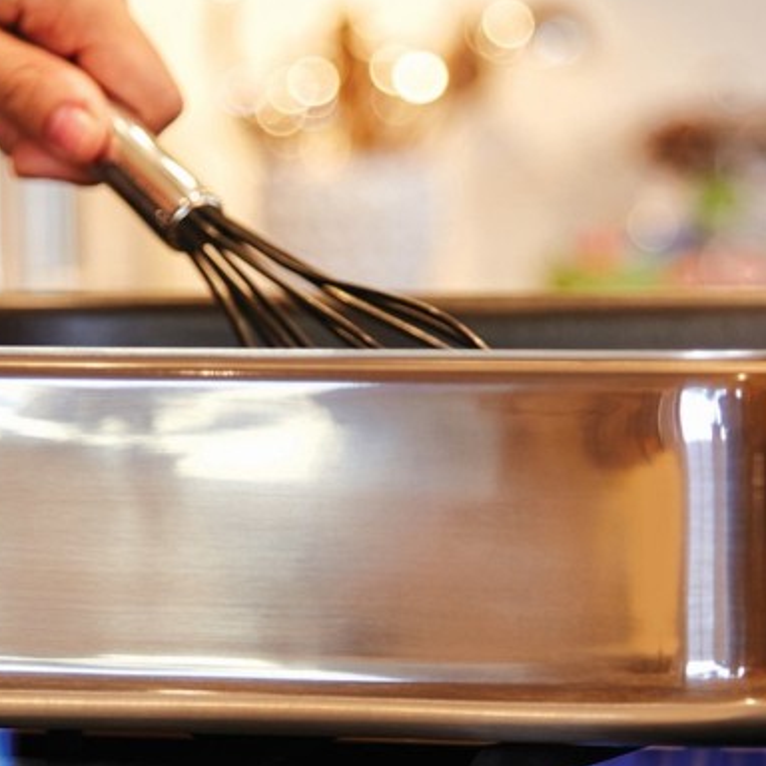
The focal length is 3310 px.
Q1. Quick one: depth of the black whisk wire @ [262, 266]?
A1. 829mm.

